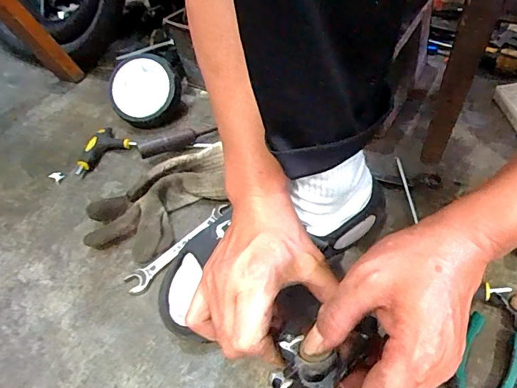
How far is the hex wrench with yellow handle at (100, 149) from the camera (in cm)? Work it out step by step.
Edge pixels: (75, 174), (134, 141)
Physical size parallel to the image plane ~ 9.9 cm
Size in the image = sqrt((134 - 75)**2 + (174 - 141)**2) = 68 px
Focal length ~ 410 px
Depth = focal length * physical size / size in the image = 410 * 9.9 / 68 = 59.7 cm
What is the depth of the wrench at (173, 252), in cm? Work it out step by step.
Edge pixels: (126, 283), (227, 205)
Physical size parallel to the image plane ~ 15.3 cm
Size in the image = sqrt((227 - 126)**2 + (283 - 205)**2) = 128 px
Depth = focal length * physical size / size in the image = 410 * 15.3 / 128 = 49.0 cm
